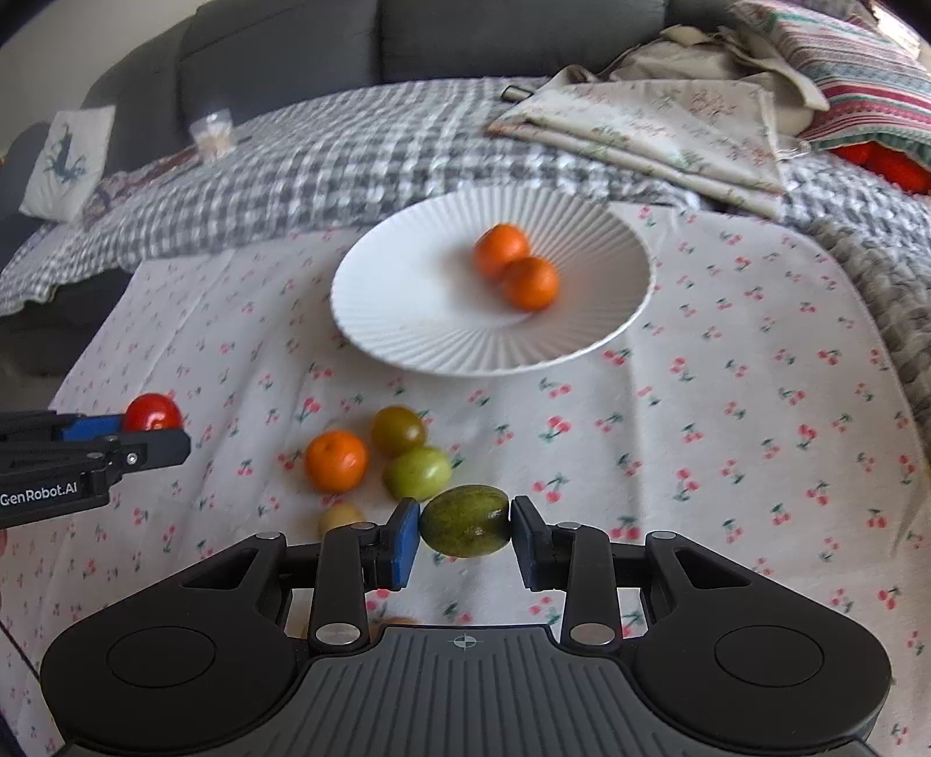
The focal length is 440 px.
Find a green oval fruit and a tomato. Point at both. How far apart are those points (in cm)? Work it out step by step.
Green oval fruit: at (464, 522), depth ≈ 12.7 cm
Tomato: at (150, 411), depth ≈ 17.8 cm
Offset across the image ≈ 16.2 cm
Depth offset = 17.8 - 12.7 = 5.1 cm
Total distance = sqrt(offset across the image^2 + depth offset^2) = sqrt(16.2^2 + 5.1^2) = 17.0 cm
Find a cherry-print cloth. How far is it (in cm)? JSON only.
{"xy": [745, 418], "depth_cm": 21.5}
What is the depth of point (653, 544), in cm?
8.3
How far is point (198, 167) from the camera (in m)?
0.536
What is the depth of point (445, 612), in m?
0.181
